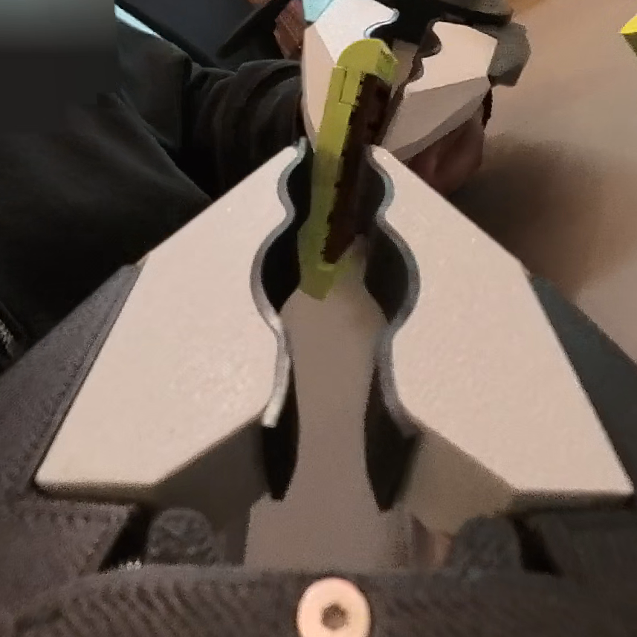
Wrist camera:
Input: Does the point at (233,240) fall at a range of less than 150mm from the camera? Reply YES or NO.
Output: YES
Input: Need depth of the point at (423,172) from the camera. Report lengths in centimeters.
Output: 25.6cm
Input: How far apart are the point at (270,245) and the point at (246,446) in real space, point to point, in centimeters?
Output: 3.7cm
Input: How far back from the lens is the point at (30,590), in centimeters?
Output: 6.2cm
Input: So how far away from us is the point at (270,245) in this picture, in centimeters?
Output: 9.9cm
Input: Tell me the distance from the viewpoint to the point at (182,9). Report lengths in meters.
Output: 1.160m
